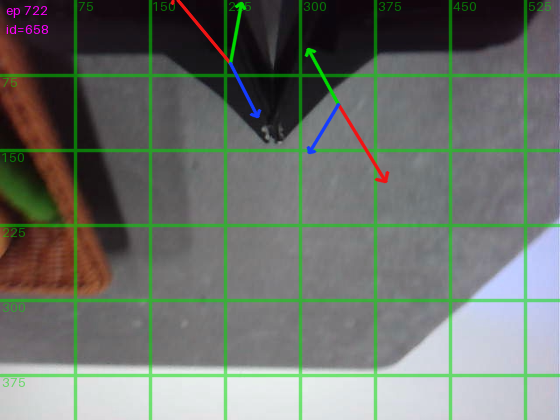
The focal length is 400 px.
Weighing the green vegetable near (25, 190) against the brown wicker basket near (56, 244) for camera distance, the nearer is the green vegetable.
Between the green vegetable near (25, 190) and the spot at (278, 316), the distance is 35.9 centimetres.
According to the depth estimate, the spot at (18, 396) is 67.2 centimetres from the camera.
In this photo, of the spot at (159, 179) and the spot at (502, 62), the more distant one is the spot at (159, 179).
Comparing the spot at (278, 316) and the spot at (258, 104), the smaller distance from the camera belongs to the spot at (258, 104).
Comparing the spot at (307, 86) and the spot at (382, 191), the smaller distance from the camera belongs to the spot at (307, 86).
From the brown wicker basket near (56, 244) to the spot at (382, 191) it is 29.3 centimetres.
